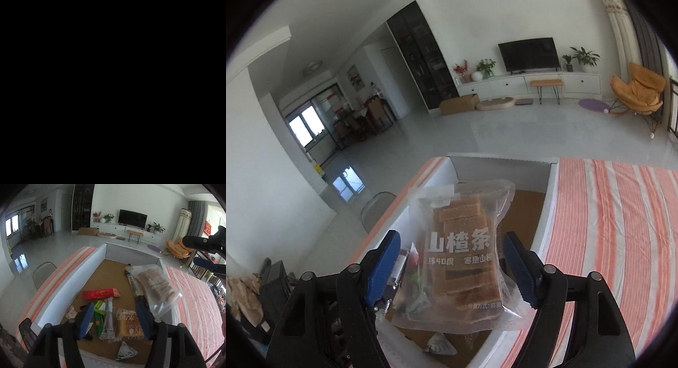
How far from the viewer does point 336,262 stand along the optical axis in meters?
1.314

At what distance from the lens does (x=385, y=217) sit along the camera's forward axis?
56.3 centimetres

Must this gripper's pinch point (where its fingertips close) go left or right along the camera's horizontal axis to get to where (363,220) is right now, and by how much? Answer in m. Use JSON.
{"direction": "left", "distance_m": 0.445}

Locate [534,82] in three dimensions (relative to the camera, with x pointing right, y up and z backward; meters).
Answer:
(1.177, 1.451, -1.914)

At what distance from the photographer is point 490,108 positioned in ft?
7.769

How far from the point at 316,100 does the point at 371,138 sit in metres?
2.184

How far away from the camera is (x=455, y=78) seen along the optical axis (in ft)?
8.588

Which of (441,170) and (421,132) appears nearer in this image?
(441,170)

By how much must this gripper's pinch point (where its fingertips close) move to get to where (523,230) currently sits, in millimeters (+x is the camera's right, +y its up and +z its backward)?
(158, -57, -215)

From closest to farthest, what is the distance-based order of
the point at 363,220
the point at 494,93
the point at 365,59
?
1. the point at 363,220
2. the point at 494,93
3. the point at 365,59

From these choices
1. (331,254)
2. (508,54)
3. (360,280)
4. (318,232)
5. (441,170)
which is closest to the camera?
(360,280)

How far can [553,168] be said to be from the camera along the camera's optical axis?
31.3 centimetres

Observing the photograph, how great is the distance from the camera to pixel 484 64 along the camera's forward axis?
2275 millimetres

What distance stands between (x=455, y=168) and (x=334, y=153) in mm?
5012

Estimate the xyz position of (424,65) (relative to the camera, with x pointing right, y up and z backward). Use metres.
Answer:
(-0.464, 2.246, -2.631)

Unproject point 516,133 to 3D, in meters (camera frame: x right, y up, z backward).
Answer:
(0.717, 0.570, -1.712)

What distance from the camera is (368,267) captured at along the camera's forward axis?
0.073 m

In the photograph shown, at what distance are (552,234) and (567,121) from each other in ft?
6.059

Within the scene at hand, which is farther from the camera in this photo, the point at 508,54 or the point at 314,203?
the point at 508,54

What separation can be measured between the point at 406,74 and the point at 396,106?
0.945 metres

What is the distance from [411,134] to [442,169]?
263.4 cm

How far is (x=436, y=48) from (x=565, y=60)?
6.891ft

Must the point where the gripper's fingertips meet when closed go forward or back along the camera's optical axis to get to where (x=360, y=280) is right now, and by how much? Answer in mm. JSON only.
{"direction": "back", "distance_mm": 66}

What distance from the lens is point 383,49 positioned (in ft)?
9.926

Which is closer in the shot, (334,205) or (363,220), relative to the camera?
(363,220)

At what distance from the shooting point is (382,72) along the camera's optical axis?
129.42 inches

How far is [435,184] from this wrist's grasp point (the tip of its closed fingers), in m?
0.346
